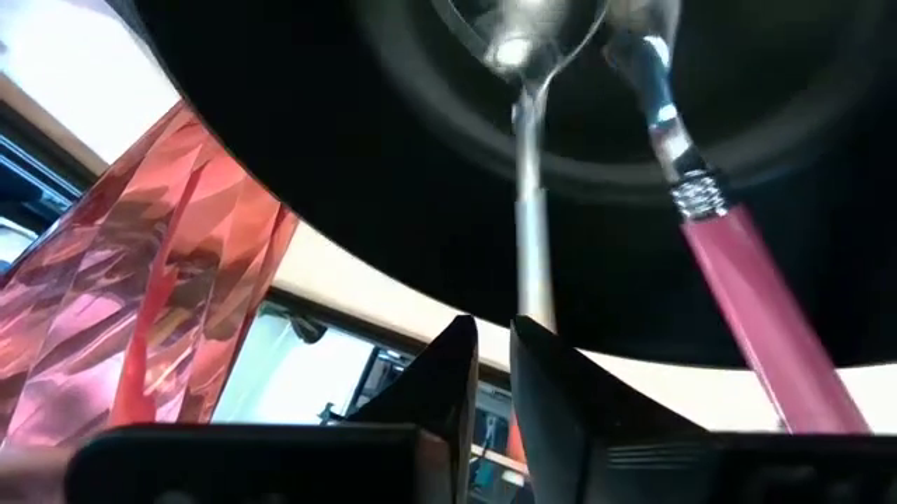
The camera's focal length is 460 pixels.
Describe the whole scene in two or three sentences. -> Two metal utensils, one with a white handle and one with a pink handle, lie in a round black dish or pan on a pale surface. A shiny, crinkled pinkish-red object stands to the left, and the dark jaws of a gripper reach in from the bottom edge. The background is a blurry, brightly lit room with the view tilted.
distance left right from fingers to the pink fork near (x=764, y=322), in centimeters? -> Right 6.2 cm
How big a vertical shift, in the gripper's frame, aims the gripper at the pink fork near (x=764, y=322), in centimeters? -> Up 0.6 cm
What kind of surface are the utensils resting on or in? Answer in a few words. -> A dark, round dish or pan
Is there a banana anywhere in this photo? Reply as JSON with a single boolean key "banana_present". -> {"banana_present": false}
